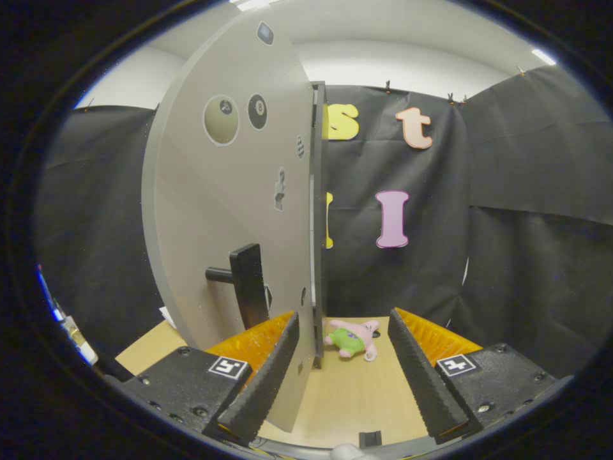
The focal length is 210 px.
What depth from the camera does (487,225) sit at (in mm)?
655

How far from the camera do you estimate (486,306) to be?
621 mm

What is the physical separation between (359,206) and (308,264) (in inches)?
22.71

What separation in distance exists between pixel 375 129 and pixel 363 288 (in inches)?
36.71

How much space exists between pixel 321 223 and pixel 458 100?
3.921ft

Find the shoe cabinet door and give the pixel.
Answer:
(228, 211)

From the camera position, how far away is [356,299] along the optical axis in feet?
3.33

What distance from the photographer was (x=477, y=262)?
0.73m

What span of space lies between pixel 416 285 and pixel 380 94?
1.21m

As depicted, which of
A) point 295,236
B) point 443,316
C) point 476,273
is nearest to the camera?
point 295,236

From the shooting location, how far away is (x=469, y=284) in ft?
2.57

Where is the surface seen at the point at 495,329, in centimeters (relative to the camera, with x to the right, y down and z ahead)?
(84.1, 54.0, 51.3)

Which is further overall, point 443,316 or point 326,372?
point 443,316

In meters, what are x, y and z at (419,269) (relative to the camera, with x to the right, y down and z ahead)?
(0.580, 0.236, 0.933)

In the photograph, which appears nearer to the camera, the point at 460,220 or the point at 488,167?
the point at 488,167

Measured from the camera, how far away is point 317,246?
457 millimetres

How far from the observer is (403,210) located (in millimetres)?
899

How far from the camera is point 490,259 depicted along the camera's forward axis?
64.0cm
